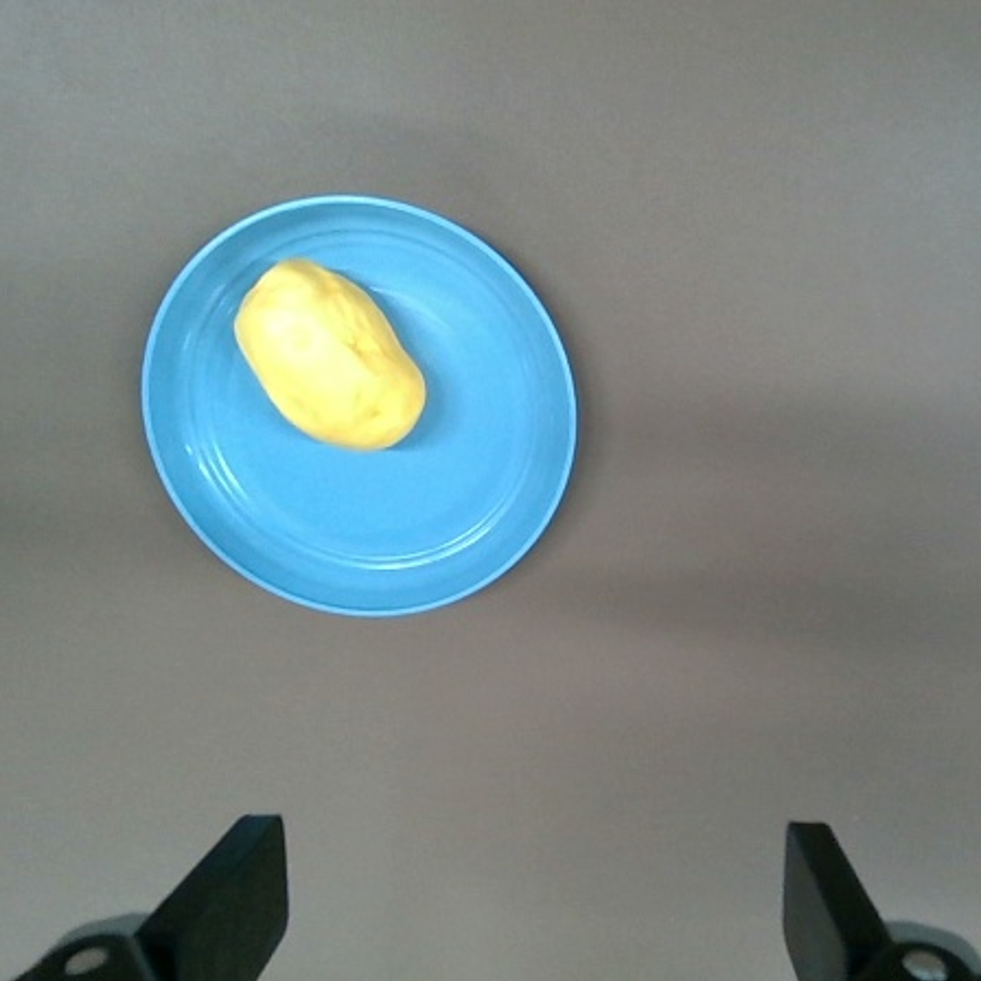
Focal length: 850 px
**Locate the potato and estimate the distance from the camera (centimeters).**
(329, 355), 35.9 cm

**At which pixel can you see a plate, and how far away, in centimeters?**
(485, 528), 43.0 cm

